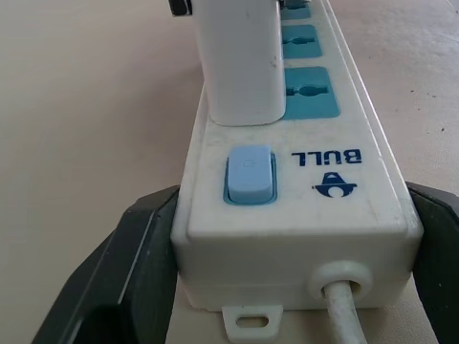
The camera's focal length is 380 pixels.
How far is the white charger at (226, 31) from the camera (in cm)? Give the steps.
Actual span ≈ 2.2 cm
Edge pixels: (196, 33), (280, 28)
Span in the image = √((280 − 196)² + (33 − 28)²) = 84 px
Depth = focal length × actual span / span in the image = 380 × 2.2 / 84 = 10.0 cm
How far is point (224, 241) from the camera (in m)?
0.084
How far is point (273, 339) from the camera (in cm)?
9.8
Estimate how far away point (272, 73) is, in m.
0.105
